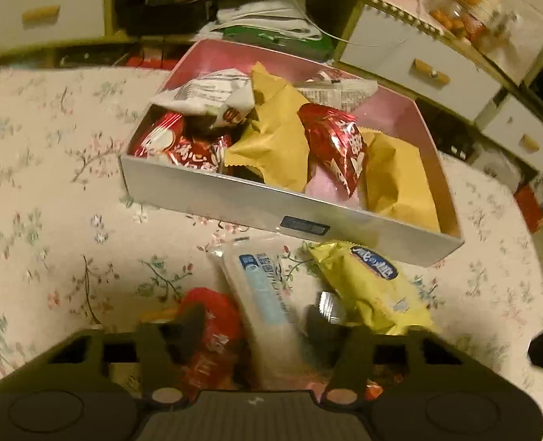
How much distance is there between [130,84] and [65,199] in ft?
0.495

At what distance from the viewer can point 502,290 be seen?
0.246 m

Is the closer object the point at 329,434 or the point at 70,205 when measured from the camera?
the point at 329,434

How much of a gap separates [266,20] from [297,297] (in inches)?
24.70

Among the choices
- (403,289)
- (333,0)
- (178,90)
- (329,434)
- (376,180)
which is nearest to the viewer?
(329,434)

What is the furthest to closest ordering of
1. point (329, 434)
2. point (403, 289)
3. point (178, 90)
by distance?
point (178, 90)
point (403, 289)
point (329, 434)

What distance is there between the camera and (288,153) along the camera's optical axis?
19.8cm

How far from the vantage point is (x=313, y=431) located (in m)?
0.047

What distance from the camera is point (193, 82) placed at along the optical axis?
0.192 metres

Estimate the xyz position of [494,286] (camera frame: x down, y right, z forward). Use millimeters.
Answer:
(64, 239, 244)

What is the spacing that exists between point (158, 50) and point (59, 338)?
68.4cm

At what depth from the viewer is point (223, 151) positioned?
0.631 feet

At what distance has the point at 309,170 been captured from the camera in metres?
0.212

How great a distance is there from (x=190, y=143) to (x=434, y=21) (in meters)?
0.693

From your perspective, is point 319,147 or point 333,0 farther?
point 333,0

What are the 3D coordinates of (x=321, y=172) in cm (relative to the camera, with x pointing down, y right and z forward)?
(-3.4, 3.5, 20.7)

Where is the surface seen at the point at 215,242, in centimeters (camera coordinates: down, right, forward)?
(1.4, -3.7, 19.4)

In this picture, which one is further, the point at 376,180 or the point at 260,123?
the point at 376,180

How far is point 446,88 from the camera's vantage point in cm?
63.3

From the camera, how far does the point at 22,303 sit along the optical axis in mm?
131

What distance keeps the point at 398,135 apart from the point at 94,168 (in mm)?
315

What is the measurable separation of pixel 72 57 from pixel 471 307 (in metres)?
0.921

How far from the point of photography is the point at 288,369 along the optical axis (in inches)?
4.83
